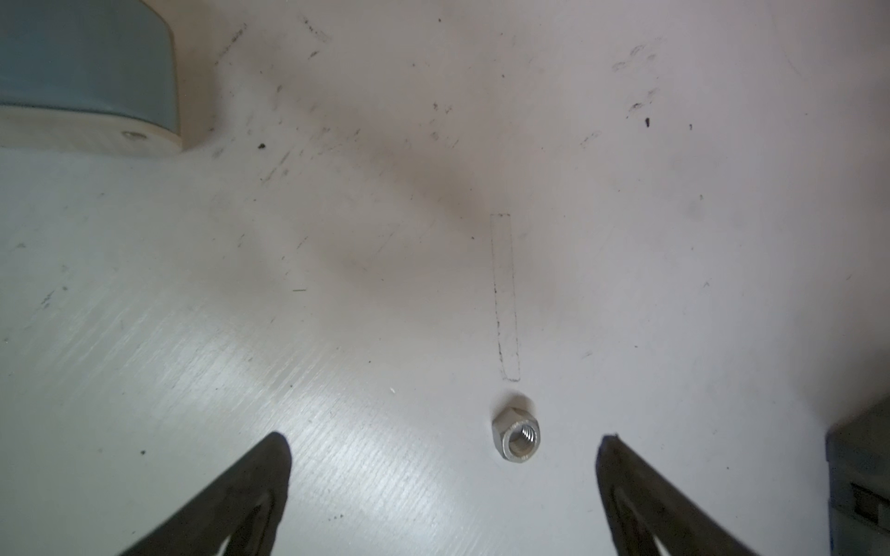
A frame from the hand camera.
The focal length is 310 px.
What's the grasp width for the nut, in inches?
Around 1.1 inches across.

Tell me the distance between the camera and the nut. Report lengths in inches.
Estimated at 6.7 inches.

